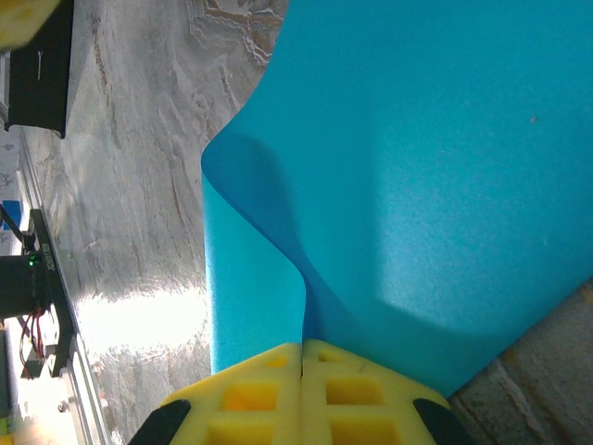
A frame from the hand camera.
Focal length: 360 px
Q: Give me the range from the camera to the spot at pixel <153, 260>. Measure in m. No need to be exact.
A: 0.18
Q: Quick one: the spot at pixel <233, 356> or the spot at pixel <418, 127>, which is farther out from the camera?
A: spot at pixel <233, 356>
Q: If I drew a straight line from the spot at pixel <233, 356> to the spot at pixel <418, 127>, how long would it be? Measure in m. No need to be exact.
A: 0.09
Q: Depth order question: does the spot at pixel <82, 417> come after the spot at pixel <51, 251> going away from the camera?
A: No
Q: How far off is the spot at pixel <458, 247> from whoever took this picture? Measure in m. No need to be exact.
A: 0.07
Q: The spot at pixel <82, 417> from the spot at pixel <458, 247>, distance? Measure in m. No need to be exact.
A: 0.33
